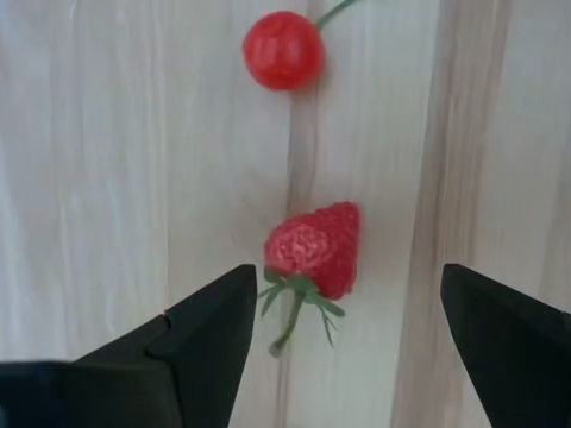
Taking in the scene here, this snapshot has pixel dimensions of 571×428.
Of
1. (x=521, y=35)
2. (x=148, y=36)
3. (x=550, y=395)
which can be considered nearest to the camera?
(x=550, y=395)

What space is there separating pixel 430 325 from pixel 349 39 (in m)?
0.11

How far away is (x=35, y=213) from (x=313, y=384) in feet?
0.44

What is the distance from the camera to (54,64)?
0.501 ft

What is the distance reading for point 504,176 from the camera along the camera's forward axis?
0.13m

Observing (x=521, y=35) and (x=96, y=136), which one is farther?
(x=96, y=136)

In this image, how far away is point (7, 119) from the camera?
160 mm

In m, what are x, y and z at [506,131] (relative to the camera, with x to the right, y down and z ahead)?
(0.075, -0.028, 0.124)

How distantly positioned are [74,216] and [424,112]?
5.56 inches

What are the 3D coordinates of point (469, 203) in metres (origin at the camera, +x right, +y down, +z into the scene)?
(0.065, -0.004, 0.130)

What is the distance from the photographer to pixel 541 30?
0.12 meters

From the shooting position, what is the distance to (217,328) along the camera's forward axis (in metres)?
0.08

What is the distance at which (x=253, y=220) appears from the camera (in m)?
0.15

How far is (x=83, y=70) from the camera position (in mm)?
151

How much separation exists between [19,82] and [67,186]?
0.04m

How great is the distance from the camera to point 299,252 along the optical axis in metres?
0.12

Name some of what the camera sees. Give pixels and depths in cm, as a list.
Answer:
- cherry (283,50): 11.6 cm
- strawberry (315,252): 11.6 cm

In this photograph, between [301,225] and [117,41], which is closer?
[301,225]
